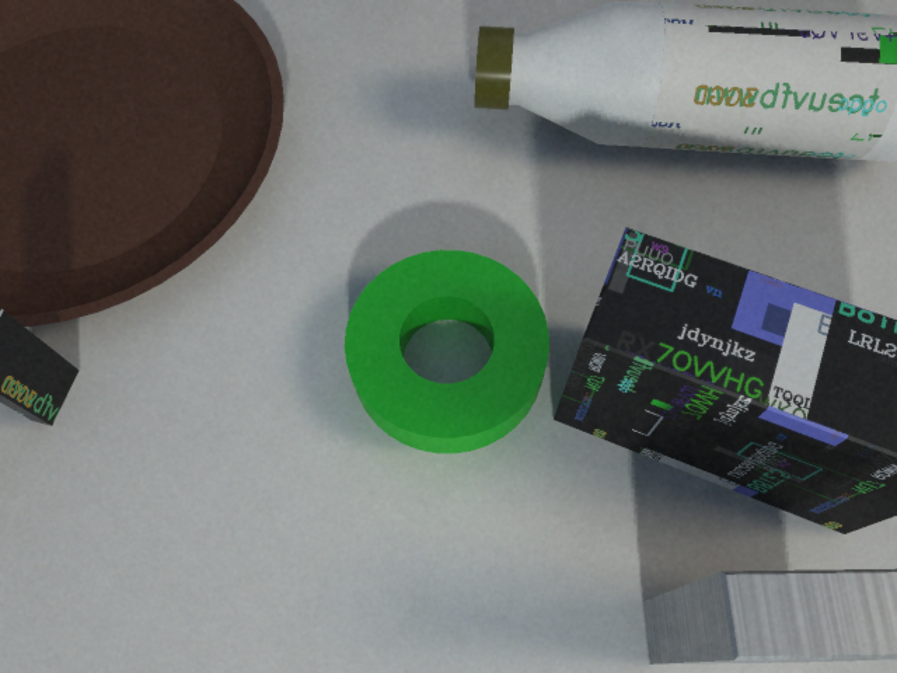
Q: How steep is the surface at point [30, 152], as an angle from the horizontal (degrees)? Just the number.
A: 0
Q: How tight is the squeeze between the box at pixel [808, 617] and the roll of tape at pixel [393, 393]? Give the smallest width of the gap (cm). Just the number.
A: 7
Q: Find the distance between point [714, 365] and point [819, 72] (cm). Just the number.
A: 13
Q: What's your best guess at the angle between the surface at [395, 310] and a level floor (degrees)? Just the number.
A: 0
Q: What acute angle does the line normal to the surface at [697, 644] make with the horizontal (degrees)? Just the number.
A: 0
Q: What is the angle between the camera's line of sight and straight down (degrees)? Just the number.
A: 24
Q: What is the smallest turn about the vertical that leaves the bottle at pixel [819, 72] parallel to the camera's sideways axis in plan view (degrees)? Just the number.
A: 5
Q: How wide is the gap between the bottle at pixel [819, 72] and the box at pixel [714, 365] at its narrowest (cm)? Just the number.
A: 7
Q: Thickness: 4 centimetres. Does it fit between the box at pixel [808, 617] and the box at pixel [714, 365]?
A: no
